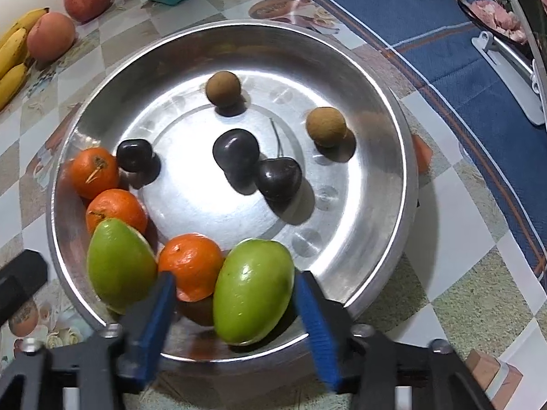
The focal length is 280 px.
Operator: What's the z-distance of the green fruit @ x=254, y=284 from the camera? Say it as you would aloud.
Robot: five inches
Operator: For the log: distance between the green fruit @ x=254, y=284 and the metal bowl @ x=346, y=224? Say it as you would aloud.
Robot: three inches
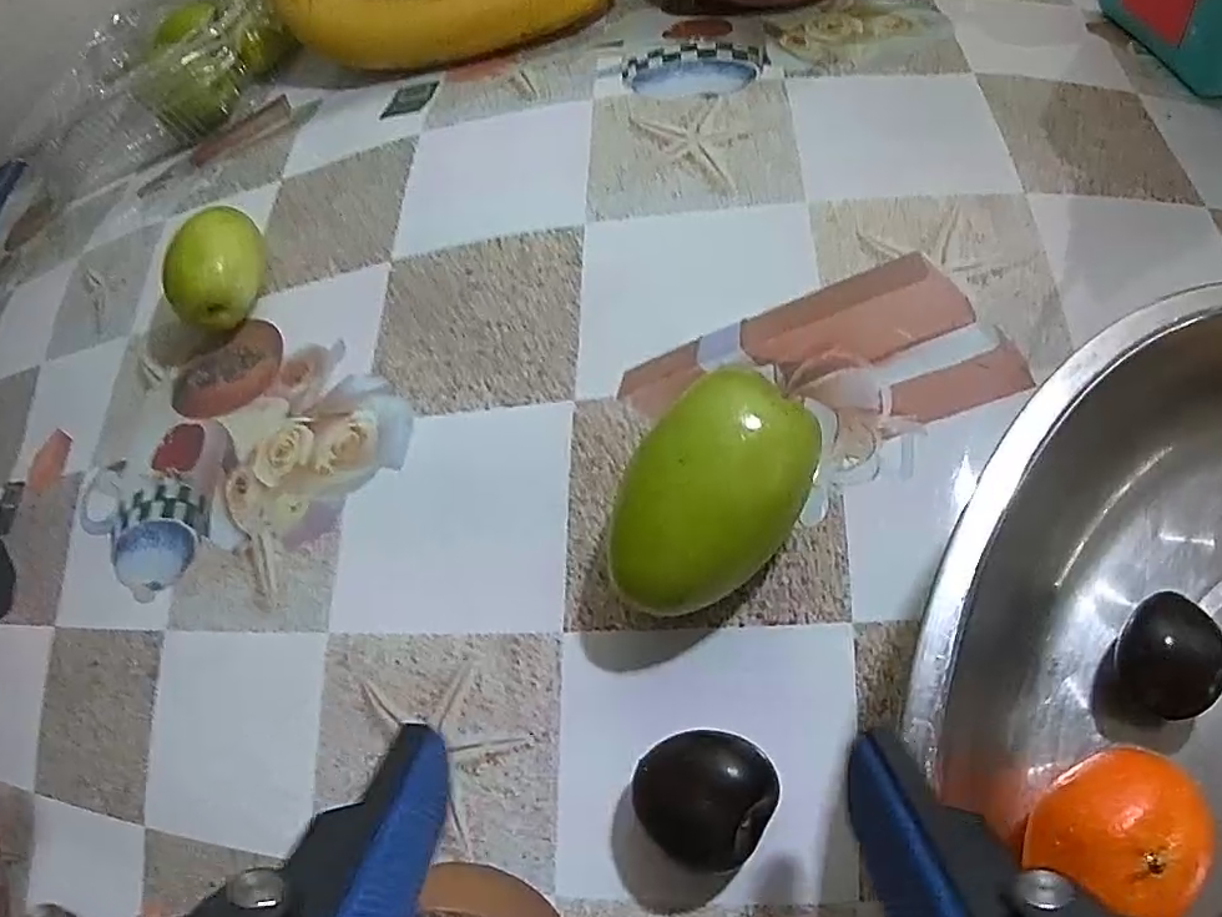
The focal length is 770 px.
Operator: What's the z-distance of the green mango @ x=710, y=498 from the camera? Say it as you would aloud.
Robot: six inches
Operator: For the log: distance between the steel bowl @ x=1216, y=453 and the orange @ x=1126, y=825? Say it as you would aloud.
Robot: four inches
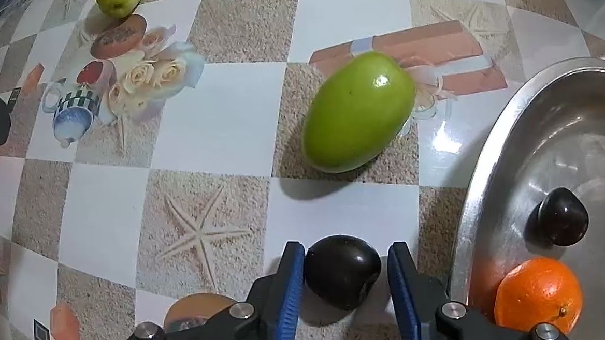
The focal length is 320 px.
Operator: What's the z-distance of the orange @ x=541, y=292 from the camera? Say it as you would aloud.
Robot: four inches
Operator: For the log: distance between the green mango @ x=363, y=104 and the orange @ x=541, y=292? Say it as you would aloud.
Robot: four inches
